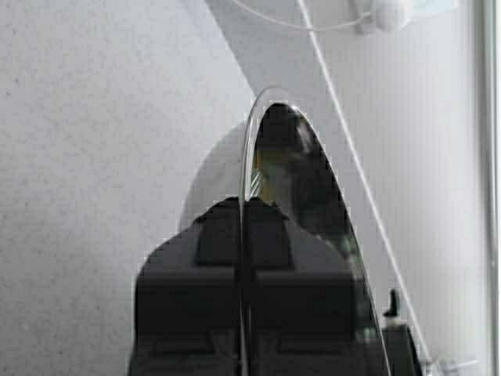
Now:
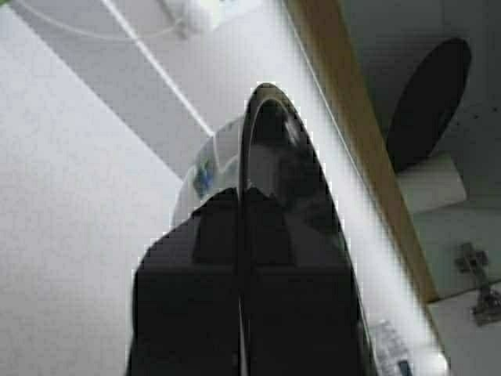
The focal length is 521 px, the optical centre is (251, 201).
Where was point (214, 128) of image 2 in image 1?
[355, 134]
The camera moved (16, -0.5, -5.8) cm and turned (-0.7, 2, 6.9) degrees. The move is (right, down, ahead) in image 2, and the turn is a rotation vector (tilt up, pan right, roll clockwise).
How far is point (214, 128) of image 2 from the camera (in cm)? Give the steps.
In image 1: (355, 134)
Lens distortion: small
Without the rotation = (355, 134) rotated by (0.7, -2, -6.9) degrees = (327, 117)
Shift in x = 327 − 214 = 113 px
Pixels from centre = 327 − 251 = 76 px
Depth = (focal length × move right − pixels from centre × move ahead) ÷ shift = (521 × 16 − 76 × (-5.8)) ÷ 113 = (8336 − (-440.8)) ÷ 113 = 8776.8 ÷ 113 = 77.7 cm
